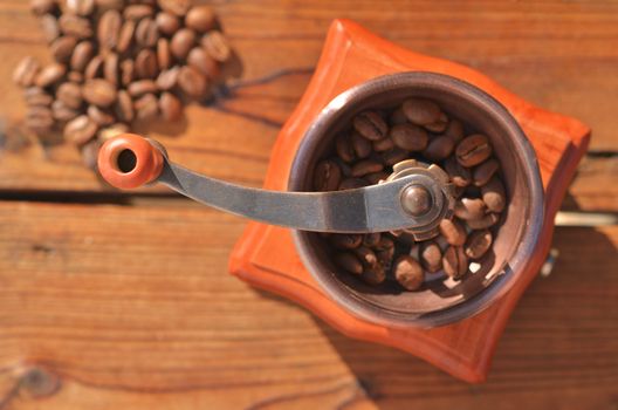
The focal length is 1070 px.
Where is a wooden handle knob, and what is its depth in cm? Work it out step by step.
Position in the image: (129, 162)
Endpoints: (98, 159), (162, 163)
Span in pixels = √((162 - 98)² + (163 - 159)²) = 64 px
True span ≈ 2.0 cm
Distance = focal length · true span / span in pixels = 1070 · 2.0 / 64 = 33.4 cm
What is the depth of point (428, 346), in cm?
44.1
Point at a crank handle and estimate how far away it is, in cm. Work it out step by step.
Position in the image: (292, 207)
Endpoints: (98, 169), (450, 214)
Span in pixels = √((450 - 98)² + (214 - 169)²) = 355 px
True span ≈ 11.5 cm
Distance = focal length · true span / span in pixels = 1070 · 11.5 / 355 = 34.7 cm
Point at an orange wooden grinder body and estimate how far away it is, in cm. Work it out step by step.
Position in the image: (279, 248)
Endpoints: (395, 45), (416, 354)
Span in pixels = √((416 - 395)² + (354 - 45)²) = 310 px
True span ≈ 12.6 cm
Distance = focal length · true span / span in pixels = 1070 · 12.6 / 310 = 43.5 cm
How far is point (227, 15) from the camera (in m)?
0.48
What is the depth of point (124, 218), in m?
0.49
